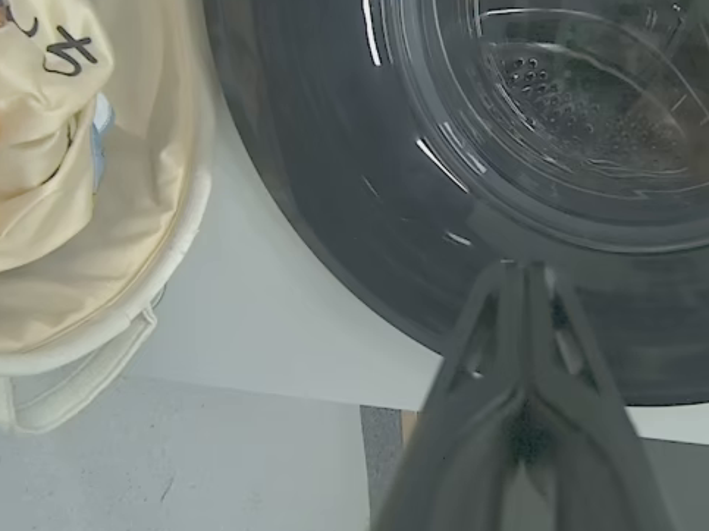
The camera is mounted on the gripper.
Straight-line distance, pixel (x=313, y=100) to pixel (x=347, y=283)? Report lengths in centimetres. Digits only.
12.3
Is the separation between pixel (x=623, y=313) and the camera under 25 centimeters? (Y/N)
N
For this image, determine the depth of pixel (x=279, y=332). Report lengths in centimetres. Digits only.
58.4
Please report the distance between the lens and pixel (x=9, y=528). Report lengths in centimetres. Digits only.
71.8
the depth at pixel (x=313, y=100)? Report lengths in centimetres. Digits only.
44.5
